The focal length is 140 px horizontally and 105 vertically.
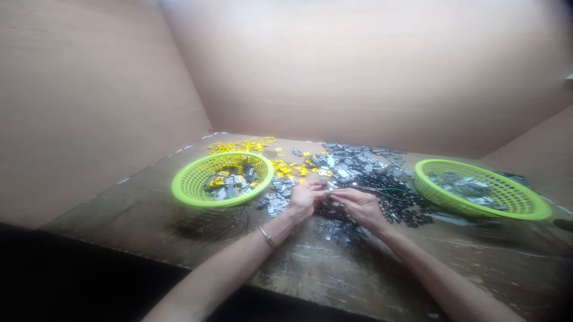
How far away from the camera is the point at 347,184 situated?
411mm

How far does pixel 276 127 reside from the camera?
2.169 ft

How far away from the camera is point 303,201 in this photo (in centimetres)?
26.6

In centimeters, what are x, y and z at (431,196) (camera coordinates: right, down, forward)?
(36.4, 12.4, 36.0)

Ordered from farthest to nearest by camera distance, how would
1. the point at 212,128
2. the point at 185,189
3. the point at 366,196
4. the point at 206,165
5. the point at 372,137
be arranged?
the point at 212,128, the point at 372,137, the point at 206,165, the point at 185,189, the point at 366,196

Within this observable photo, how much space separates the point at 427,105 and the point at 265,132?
71.0 centimetres

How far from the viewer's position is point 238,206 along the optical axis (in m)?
0.345

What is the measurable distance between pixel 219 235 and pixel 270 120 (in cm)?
57.8

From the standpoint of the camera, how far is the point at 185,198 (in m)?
0.277

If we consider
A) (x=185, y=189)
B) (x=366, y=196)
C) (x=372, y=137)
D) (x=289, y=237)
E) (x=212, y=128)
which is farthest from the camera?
(x=212, y=128)

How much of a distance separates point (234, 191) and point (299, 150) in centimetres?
32.7

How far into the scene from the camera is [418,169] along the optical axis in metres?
0.379

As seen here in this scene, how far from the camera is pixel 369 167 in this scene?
464 mm

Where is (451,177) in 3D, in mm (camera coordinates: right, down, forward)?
(493, 73, 429)

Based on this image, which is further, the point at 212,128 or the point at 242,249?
the point at 212,128

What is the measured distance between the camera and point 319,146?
0.621 metres

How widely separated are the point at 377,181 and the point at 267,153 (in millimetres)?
393

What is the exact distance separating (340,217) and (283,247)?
14.7cm

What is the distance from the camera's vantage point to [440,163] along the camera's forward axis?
0.446 meters

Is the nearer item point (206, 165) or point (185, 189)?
point (185, 189)

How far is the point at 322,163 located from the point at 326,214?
0.218 m

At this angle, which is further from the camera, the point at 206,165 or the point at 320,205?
the point at 206,165

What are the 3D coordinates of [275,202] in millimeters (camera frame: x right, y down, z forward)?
(-36, 142, 350)
